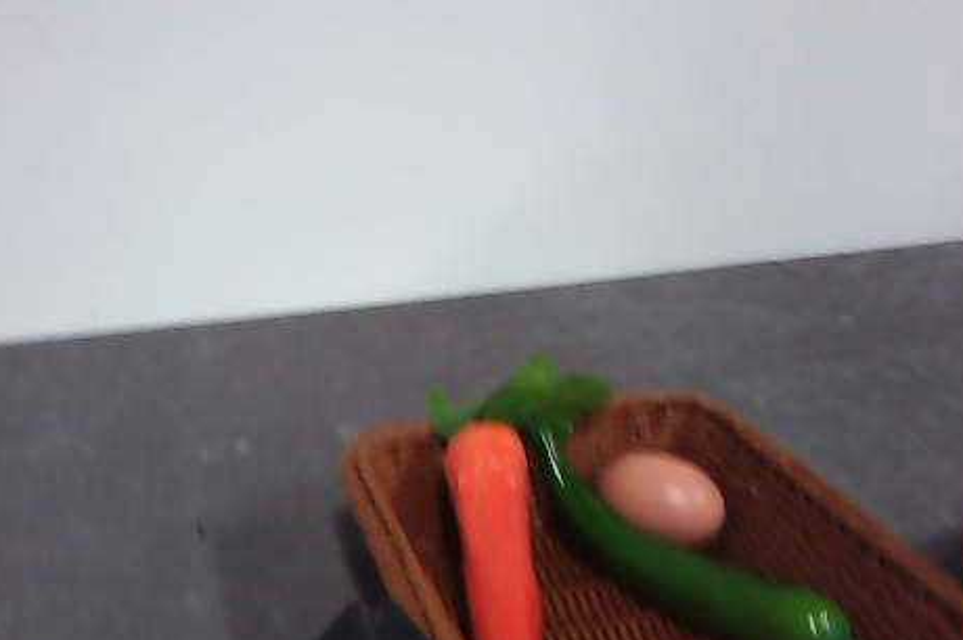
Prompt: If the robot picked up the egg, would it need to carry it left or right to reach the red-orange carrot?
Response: left

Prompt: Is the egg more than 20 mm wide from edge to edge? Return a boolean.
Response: True

